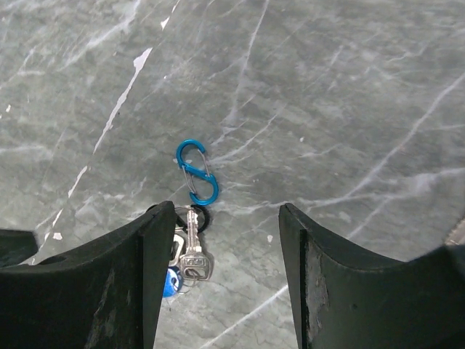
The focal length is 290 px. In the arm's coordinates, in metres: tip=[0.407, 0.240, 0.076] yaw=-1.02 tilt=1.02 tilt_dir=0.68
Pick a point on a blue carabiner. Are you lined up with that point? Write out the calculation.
Blue carabiner: at (197, 172)
Where the gripper would land if it went straight down: (251, 205)
Gap right in the picture ~ -0.040 m
Gap up in the picture ~ 0.025 m
Picture right, in the arm's axes = (cos(yaw), sin(yaw)) = (cos(-1.02), sin(-1.02)) = (0.523, -0.852)
Picture up, in the arm's axes = (-sin(yaw), cos(yaw)) = (0.852, 0.523)
Move = gap right * picture right + gap up * picture up = -0.040 * (0.523, -0.852) + 0.025 * (0.852, 0.523) = (0.000, 0.047) m
New position = tip + move = (0.407, 0.240) + (0.000, 0.047) = (0.407, 0.287) m
Distance to move = sqrt(0.000**2 + 0.047**2) = 0.047 m
Lined up (within 0.02 m)? 0.047 >= 0.02, so no
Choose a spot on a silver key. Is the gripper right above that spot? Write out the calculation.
Silver key: at (194, 251)
Where the gripper would land if it went straight down: (251, 205)
Gap right in the picture ~ -0.043 m
Gap up in the picture ~ -0.034 m
Picture right, in the arm's axes = (cos(yaw), sin(yaw)) = (cos(-1.02), sin(-1.02)) = (0.523, -0.852)
Picture up, in the arm's axes = (-sin(yaw), cos(yaw)) = (0.852, 0.523)
Move = gap right * picture right + gap up * picture up = -0.043 * (0.523, -0.852) + (-0.034) * (0.852, 0.523) = (-0.051, 0.019) m
New position = tip + move = (0.407, 0.240) + (-0.051, 0.019) = (0.356, 0.259) m
Distance to move = sqrt((-0.051)**2 + 0.019**2) = 0.054 m
Lined up (within 0.02 m)? 0.054 >= 0.02, so no
